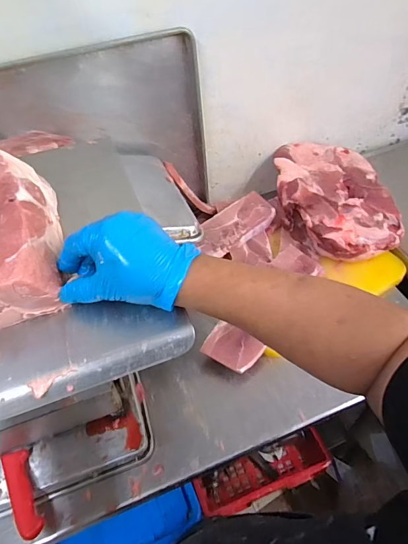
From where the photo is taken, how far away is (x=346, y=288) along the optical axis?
35.9 cm

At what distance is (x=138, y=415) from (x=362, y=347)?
456 mm

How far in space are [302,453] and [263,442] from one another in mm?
607

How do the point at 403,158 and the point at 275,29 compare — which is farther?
the point at 403,158

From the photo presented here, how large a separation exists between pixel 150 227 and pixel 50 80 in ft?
1.622

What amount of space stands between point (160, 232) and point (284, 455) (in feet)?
3.461

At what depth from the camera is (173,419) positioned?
685 mm

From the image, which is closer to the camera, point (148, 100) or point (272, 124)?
point (148, 100)

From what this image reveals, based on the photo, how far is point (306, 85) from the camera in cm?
86.8

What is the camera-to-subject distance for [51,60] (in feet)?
2.201

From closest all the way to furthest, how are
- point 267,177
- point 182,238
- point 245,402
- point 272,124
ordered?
point 182,238
point 245,402
point 272,124
point 267,177

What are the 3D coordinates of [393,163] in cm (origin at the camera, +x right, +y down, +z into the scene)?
(56.2, -32.2, 112.7)

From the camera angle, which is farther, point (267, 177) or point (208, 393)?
point (267, 177)

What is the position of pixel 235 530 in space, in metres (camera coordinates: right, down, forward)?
(0.032, 0.265, 0.390)

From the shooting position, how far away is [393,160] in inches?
44.21

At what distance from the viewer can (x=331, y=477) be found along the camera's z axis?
1.297m

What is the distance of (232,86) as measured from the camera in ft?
2.695

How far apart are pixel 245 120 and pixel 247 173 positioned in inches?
5.81

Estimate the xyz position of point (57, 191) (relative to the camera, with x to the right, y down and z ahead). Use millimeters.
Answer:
(-201, -110, 521)

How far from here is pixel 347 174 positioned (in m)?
0.908

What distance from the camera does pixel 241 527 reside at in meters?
0.392

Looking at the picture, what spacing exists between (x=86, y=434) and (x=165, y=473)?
0.495 ft

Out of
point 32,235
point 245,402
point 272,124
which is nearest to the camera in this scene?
point 32,235
